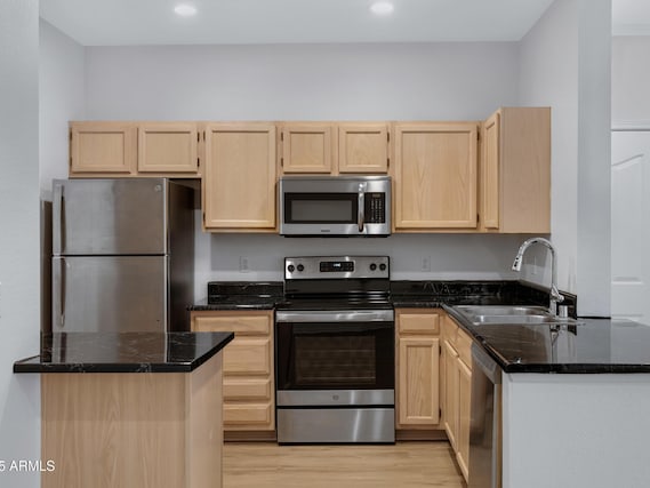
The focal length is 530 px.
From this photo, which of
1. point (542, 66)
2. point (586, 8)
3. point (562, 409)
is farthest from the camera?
point (542, 66)

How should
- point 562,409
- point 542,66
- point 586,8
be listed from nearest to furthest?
1. point 562,409
2. point 586,8
3. point 542,66

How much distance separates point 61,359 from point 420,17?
2902 millimetres

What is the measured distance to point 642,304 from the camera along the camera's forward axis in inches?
140

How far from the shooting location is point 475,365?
2301mm

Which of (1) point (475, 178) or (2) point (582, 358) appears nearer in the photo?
(2) point (582, 358)

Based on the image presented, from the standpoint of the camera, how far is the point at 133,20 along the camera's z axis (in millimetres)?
3459

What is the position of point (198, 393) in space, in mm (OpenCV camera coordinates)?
(-429, 507, 1805)

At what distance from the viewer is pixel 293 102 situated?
3.94m

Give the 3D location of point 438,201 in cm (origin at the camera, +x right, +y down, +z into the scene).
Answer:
(77, -29, 360)

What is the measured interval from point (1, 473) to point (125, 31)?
118 inches

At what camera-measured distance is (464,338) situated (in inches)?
109

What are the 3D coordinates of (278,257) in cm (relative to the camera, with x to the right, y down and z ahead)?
(-35, 10, 399)

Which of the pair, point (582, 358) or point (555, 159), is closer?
point (582, 358)

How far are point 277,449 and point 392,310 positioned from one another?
1148 millimetres

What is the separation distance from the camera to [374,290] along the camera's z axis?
3913 millimetres

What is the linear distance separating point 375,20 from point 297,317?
6.55 ft

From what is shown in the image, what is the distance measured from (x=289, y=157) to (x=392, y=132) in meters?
0.72

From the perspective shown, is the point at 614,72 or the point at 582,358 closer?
the point at 582,358

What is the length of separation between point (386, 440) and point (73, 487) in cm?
211

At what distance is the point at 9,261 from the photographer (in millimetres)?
1647

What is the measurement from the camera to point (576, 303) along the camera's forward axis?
2.68 metres

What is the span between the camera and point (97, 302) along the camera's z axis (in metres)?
3.31
